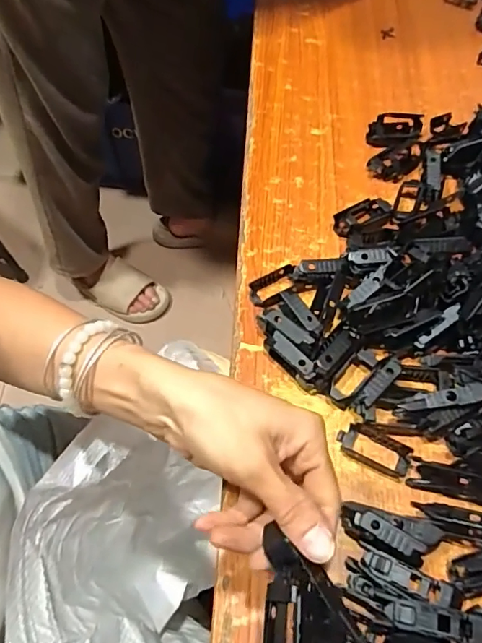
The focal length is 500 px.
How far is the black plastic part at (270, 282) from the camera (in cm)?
42.2
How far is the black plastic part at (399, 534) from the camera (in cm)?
32.0
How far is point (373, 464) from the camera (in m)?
0.349
